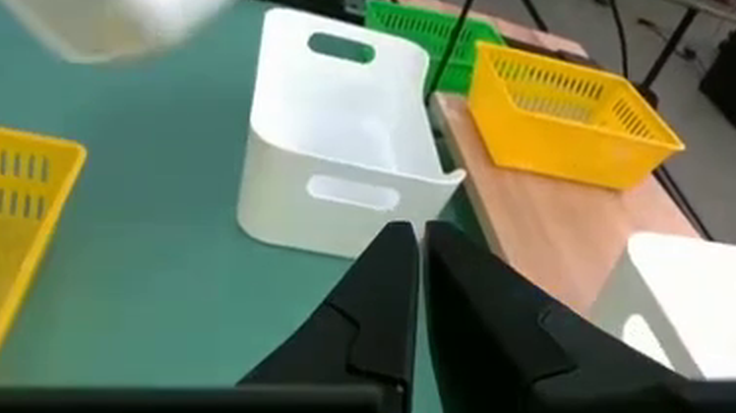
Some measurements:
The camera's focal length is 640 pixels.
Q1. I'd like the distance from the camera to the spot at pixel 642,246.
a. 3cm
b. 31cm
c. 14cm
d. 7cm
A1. b. 31cm

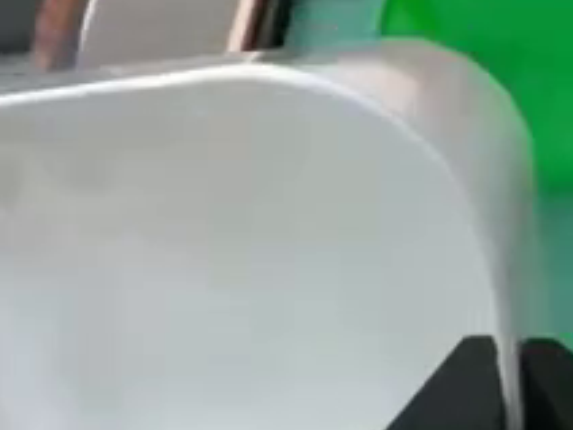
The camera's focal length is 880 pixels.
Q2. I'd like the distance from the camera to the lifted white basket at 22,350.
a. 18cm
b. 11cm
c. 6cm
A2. a. 18cm

